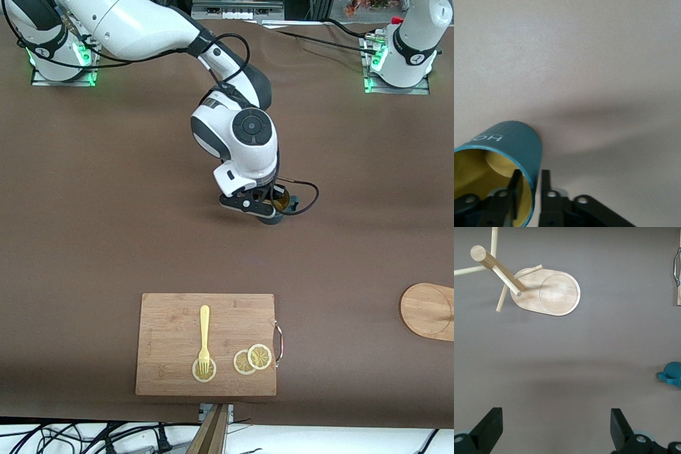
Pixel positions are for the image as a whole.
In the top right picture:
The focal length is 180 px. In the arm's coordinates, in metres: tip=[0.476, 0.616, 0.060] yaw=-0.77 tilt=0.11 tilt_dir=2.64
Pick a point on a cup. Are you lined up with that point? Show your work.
Cup: at (511, 141)
Going straight down, the gripper lands at: (533, 180)
Error right in the image ≈ -0.018 m
Error up in the image ≈ 0.036 m
Image right, in the arm's axes = (cos(yaw), sin(yaw)) = (cos(-0.77), sin(-0.77)) = (0.718, -0.696)
Image up, in the arm's axes = (-sin(yaw), cos(yaw)) = (0.696, 0.718)
Move = error right × image right + error up × image up = -0.018 × (0.718, -0.696) + 0.036 × (0.696, 0.718) = (0.012, 0.038) m
Target = tip + move = (0.476, 0.616) + (0.012, 0.038) = (0.488, 0.654) m
Distance to move = √(0.012² + 0.038²) = 0.040 m
Lined up (within 0.02 m)? 0.040 ≥ 0.02, so no
